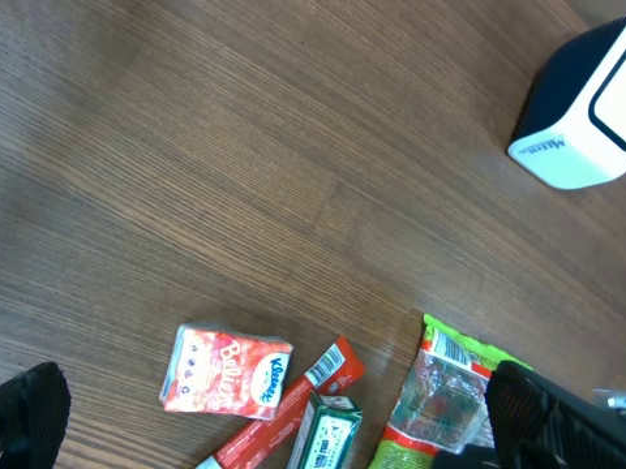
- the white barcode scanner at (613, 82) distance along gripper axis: 0.272 metres
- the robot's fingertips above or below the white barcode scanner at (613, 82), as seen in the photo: Below
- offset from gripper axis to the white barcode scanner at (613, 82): Right 0.258 metres, up 0.036 metres
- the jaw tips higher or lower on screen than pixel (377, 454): Higher
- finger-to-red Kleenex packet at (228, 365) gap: 0.174 metres
